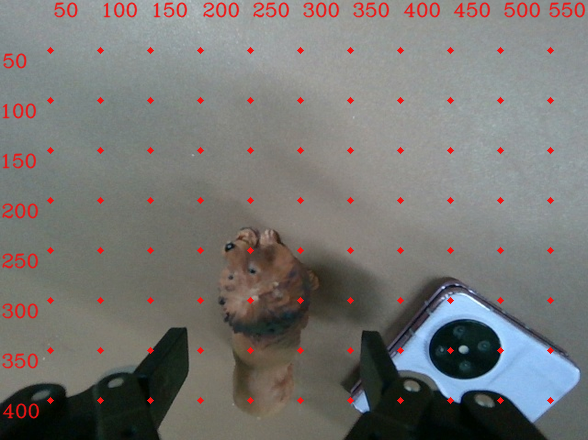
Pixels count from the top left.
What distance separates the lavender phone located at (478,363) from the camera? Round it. 16 centimeters
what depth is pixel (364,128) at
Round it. 16 centimeters
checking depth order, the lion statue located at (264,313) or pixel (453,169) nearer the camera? the lion statue located at (264,313)
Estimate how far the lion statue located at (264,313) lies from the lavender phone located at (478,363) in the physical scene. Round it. 11 centimeters
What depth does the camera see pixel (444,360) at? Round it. 16 centimeters
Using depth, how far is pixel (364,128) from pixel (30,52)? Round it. 17 centimeters
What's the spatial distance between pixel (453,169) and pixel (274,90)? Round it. 9 centimeters
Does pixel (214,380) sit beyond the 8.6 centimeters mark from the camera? yes
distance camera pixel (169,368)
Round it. 13 centimeters
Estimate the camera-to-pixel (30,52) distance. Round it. 18 centimeters
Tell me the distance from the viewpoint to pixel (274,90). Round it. 17 centimeters
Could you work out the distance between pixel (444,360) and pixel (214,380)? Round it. 13 centimeters
